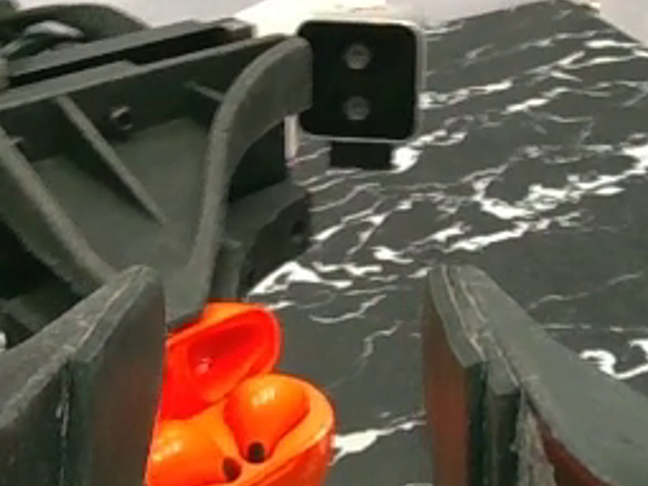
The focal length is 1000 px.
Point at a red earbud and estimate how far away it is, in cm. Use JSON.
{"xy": [270, 403], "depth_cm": 19.8}
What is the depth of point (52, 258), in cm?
21.3
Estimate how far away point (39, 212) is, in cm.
21.6
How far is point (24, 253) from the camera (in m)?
0.25
